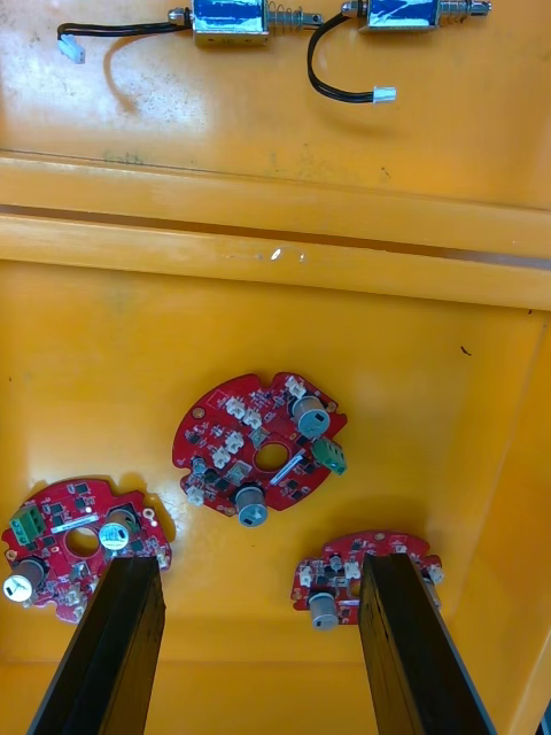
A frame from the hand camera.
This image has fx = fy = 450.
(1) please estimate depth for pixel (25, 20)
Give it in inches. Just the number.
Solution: 7.2
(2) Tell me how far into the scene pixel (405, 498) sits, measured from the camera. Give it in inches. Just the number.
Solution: 10.7
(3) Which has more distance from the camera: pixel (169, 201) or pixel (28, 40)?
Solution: pixel (28, 40)
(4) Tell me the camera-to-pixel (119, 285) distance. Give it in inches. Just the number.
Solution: 8.6
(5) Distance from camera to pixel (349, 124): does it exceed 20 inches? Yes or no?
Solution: no
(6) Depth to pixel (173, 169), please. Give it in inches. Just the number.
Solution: 8.0
